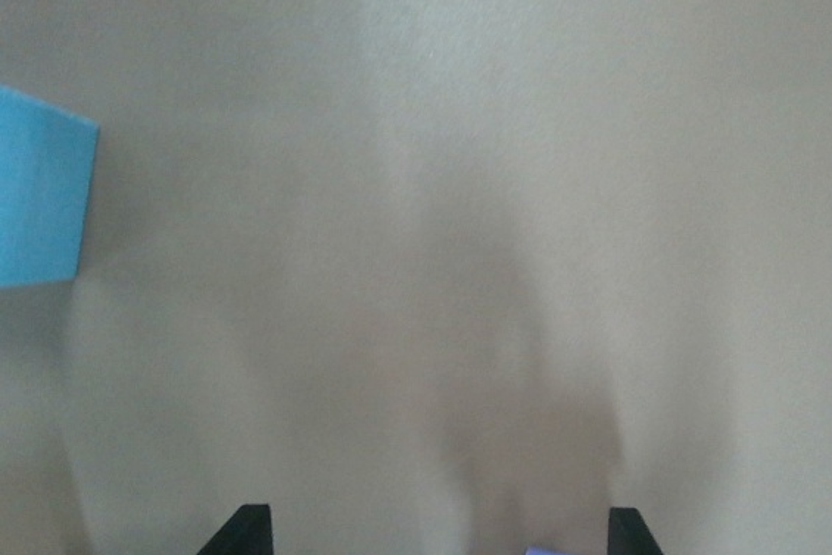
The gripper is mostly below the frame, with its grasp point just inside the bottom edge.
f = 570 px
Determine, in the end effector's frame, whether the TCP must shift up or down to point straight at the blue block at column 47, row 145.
up
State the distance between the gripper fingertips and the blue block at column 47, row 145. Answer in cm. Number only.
18.5
